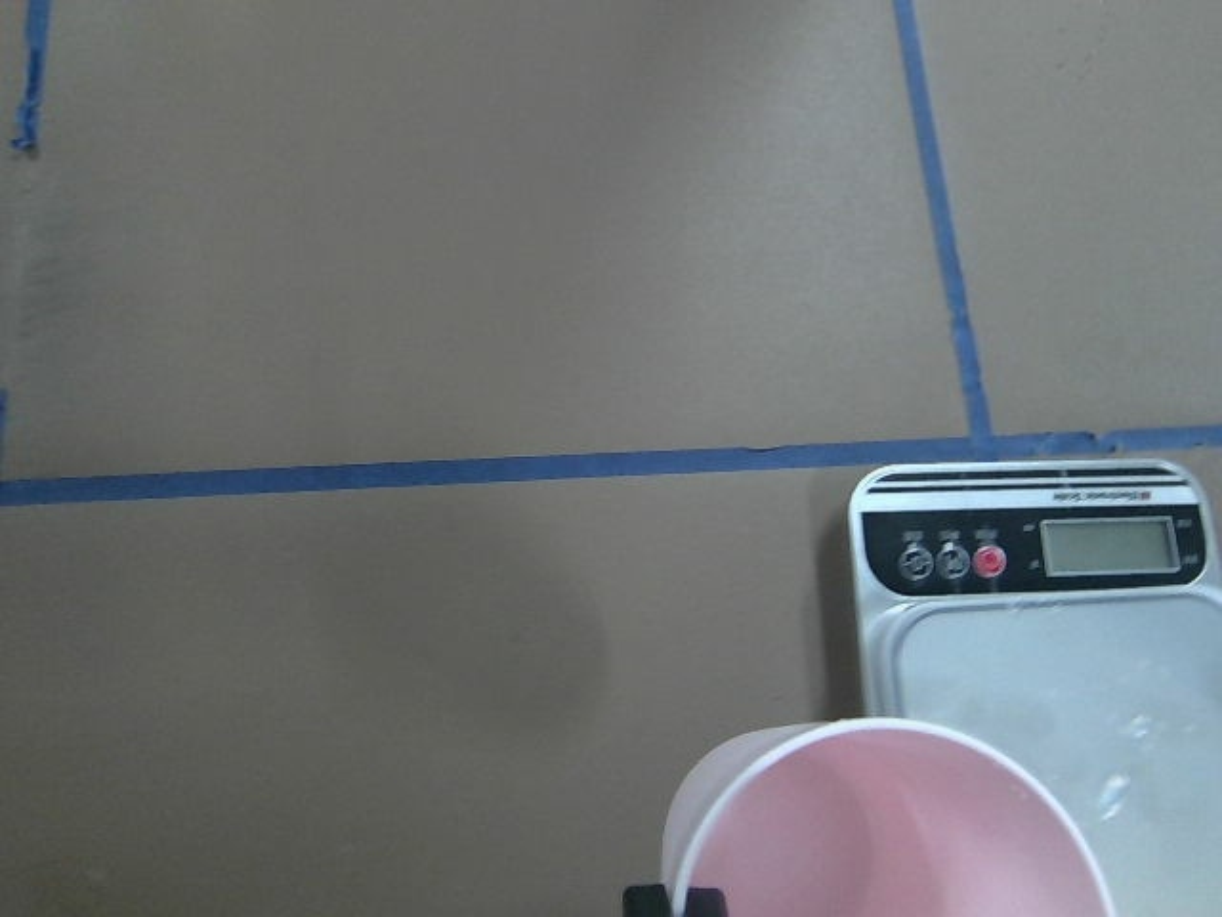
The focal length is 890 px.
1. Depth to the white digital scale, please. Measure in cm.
Approx. 32.5 centimetres
